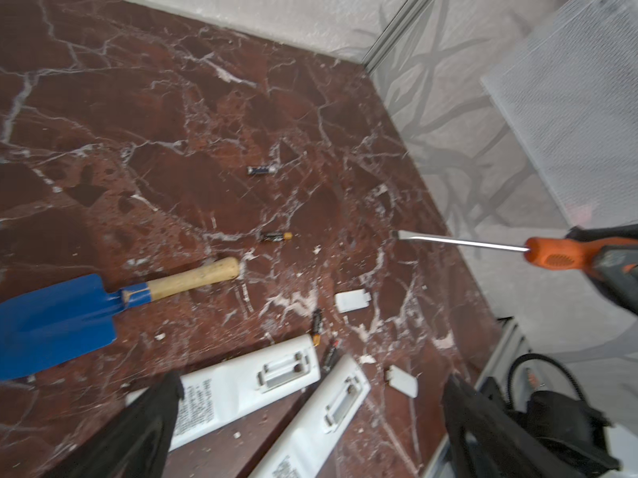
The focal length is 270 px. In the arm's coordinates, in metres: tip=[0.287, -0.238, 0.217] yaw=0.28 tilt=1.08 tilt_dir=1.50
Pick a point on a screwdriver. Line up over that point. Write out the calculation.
Screwdriver: pixel (557, 254)
Spot straight below the gripper: (182, 397)
Gap right in the image ≈ 0.179 m
Gap up in the image ≈ 0.080 m
Image right, in the arm's axes = (cos(yaw), sin(yaw)) = (cos(0.28), sin(0.28)) = (0.961, 0.276)
Image up, in the arm's axes = (-sin(yaw), cos(yaw)) = (-0.276, 0.961)
Move = gap right × image right + gap up × image up = 0.179 × (0.961, 0.276) + 0.080 × (-0.276, 0.961) = (0.150, 0.126) m
Target = tip + move = (0.287, -0.238) + (0.150, 0.126) = (0.437, -0.112) m
Distance to move = √(0.150² + 0.126²) = 0.196 m
Lined up to begin with (within 0.02 m)? 0.196 ≥ 0.02, so no
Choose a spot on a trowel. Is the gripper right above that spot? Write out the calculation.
Trowel: pixel (52, 319)
Spot straight below the gripper: (182, 397)
Gap right in the image ≈ -0.108 m
Gap up in the image ≈ 0.051 m
Image right, in the arm's axes = (cos(yaw), sin(yaw)) = (cos(0.28), sin(0.28)) = (0.961, 0.276)
Image up, in the arm's axes = (-sin(yaw), cos(yaw)) = (-0.276, 0.961)
Move = gap right × image right + gap up × image up = -0.108 × (0.961, 0.276) + 0.051 × (-0.276, 0.961) = (-0.118, 0.019) m
Target = tip + move = (0.287, -0.238) + (-0.118, 0.019) = (0.169, -0.219) m
Distance to move = √((-0.118)² + 0.019²) = 0.120 m
Lined up (within 0.02 m)? 0.120 ≥ 0.02, so no
